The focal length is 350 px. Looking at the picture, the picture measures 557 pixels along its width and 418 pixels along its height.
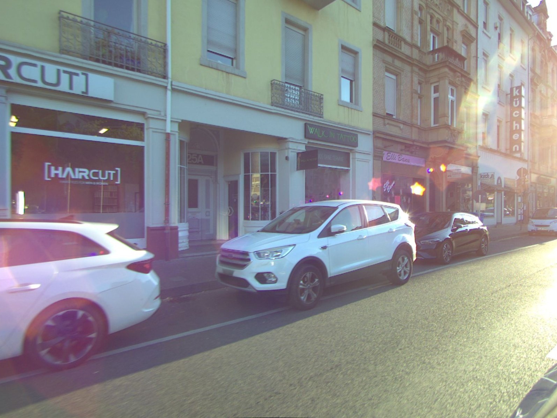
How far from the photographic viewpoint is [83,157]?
1225cm

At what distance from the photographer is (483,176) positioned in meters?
22.5

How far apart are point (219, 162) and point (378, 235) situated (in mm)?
8076

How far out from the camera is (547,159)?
3376cm

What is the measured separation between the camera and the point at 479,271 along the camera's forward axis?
8.08 meters

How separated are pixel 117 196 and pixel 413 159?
1337 cm

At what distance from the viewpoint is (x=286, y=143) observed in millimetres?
11816

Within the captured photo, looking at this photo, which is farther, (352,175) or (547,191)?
(547,191)

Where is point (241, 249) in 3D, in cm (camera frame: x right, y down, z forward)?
(-57, 61, 531)

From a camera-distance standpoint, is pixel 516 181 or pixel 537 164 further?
pixel 537 164

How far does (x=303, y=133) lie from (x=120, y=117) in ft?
19.8

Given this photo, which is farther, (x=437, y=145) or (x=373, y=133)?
(x=437, y=145)

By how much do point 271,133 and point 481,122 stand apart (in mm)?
17738

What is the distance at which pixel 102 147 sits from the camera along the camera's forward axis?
12.6 m

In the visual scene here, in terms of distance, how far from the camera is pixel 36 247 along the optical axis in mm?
3362

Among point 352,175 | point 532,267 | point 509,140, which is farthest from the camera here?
point 509,140

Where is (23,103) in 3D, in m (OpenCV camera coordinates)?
(-5.34, -2.12, 7.14)

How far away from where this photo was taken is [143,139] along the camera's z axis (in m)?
8.72

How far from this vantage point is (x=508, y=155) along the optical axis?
84.8 ft

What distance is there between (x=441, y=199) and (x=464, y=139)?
323 centimetres

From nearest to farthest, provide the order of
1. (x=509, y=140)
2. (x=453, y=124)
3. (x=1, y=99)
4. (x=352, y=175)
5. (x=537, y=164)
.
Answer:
(x=1, y=99), (x=352, y=175), (x=453, y=124), (x=509, y=140), (x=537, y=164)

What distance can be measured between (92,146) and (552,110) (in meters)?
41.2

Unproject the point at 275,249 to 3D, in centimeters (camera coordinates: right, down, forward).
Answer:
(-4, 59, 522)
